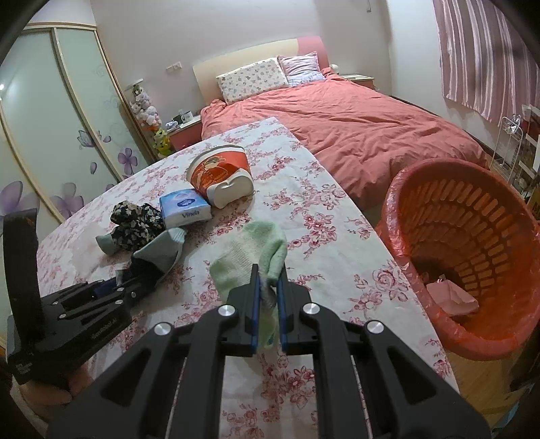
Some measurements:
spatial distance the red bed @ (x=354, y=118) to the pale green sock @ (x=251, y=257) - 110.8 centimetres
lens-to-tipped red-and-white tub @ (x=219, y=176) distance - 23.5 centimetres
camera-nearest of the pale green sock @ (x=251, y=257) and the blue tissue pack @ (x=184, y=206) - The pale green sock
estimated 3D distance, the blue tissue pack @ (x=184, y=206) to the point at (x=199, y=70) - 223.5 centimetres
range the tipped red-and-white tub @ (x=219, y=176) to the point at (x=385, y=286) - 20.5 centimetres
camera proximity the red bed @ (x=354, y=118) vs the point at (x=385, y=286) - The point at (x=385, y=286)
